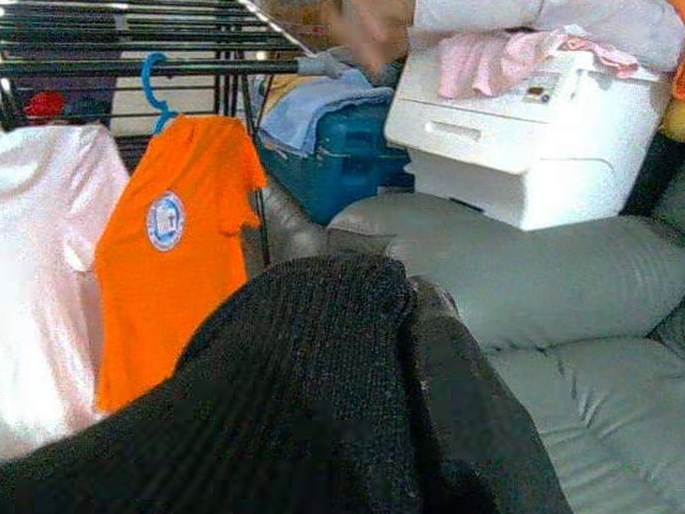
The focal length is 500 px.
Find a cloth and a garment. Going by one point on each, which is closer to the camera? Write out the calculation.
Cloth: at (171, 257), depth ≈ 65.2 cm
Garment: at (636, 21), depth ≈ 75.0 cm
Comparison: 65.2 < 75.0
Closer: cloth
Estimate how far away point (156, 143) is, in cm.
59.9
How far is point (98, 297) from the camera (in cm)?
73.6
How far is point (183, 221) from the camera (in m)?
0.662
